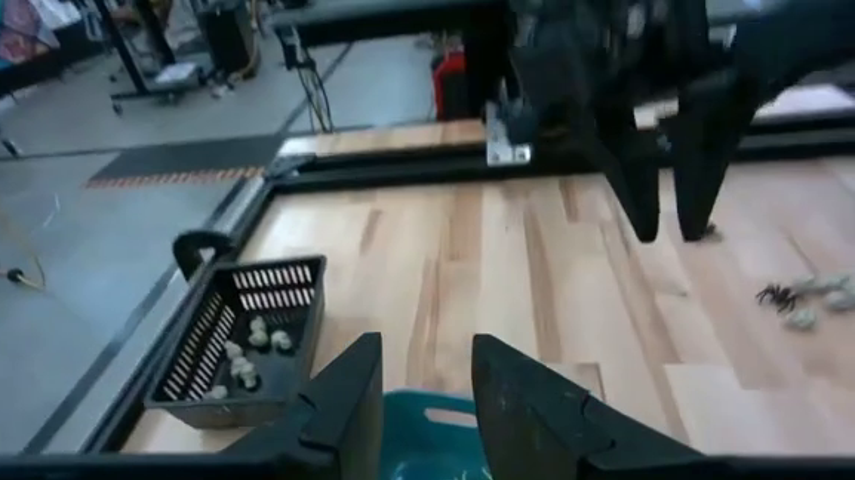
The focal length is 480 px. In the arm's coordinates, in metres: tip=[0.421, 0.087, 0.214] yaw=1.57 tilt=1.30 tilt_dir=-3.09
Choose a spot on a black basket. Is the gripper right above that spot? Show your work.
Black basket: at (240, 344)
Where the gripper would land: below the picture
Error right in the picture ≈ -0.178 m
Error up in the picture ≈ 0.232 m
Picture right, in the arm's axes = (cos(yaw), sin(yaw)) = (cos(1.57), sin(1.57)) = (0.001, 1.000)
Picture up, in the arm's axes = (-sin(yaw), cos(yaw)) = (-1.000, 0.001)
Move = error right × picture right + error up × picture up = -0.178 × (0.001, 1.000) + 0.232 × (-1.000, 0.001) = (-0.232, -0.178) m
New position = tip + move = (0.421, 0.087) + (-0.232, -0.178) = (0.189, -0.091) m
Length of the move = √((-0.232)² + (-0.178)²) = 0.292 m
Lined up (within 0.02 m)? 0.292 ≥ 0.02, so no
